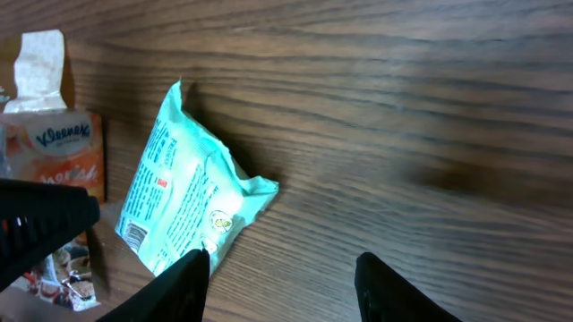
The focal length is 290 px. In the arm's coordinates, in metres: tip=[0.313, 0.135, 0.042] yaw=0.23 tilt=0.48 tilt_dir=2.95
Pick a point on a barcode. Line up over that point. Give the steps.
Barcode: pixel (134, 236)
Spot straight below the gripper: (329, 209)
Offset right in the picture ≈ -0.119 m
Offset up in the picture ≈ -0.034 m
Picture right, in the arm's axes = (cos(yaw), sin(yaw)) = (cos(0.23), sin(0.23)) = (0.974, 0.228)
Picture up, in the arm's axes = (-sin(yaw), cos(yaw)) = (-0.228, 0.974)
Move = offset right × picture right + offset up × picture up = -0.119 × (0.974, 0.228) + (-0.034) × (-0.228, 0.974) = (-0.108, -0.060) m
Goal = tip + move = (0.313, 0.135) + (-0.108, -0.060) = (0.205, 0.075) m
Distance to move = √((-0.108)² + (-0.060)²) = 0.124 m
Lined up before the move (within 0.02 m)? 0.124 ≥ 0.02, so no
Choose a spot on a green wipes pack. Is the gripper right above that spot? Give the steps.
Green wipes pack: pixel (193, 200)
Spot straight below the gripper: (329, 209)
Offset right in the picture ≈ -0.063 m
Offset up in the picture ≈ 0.001 m
Picture right, in the arm's axes = (cos(yaw), sin(yaw)) = (cos(0.23), sin(0.23)) = (0.974, 0.228)
Picture up, in the arm's axes = (-sin(yaw), cos(yaw)) = (-0.228, 0.974)
Move = offset right × picture right + offset up × picture up = -0.063 × (0.974, 0.228) + 0.001 × (-0.228, 0.974) = (-0.062, -0.013) m
Goal = tip + move = (0.313, 0.135) + (-0.062, -0.013) = (0.251, 0.122) m
Distance to move = √((-0.062)² + (-0.013)²) = 0.063 m
Lined up (within 0.02 m)? 0.063 ≥ 0.02, so no
